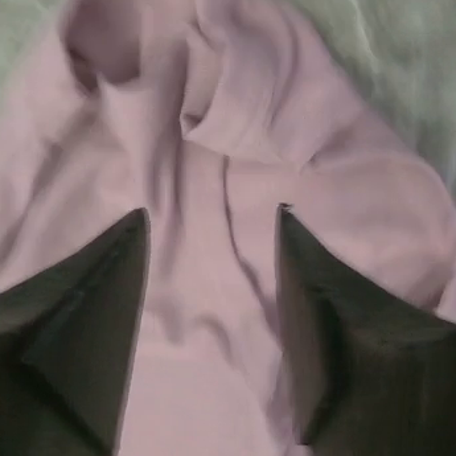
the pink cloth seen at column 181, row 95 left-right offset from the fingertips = left by 0.7 inches
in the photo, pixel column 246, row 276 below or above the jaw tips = below
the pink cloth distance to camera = 9.6 inches
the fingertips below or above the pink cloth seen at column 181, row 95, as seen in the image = below
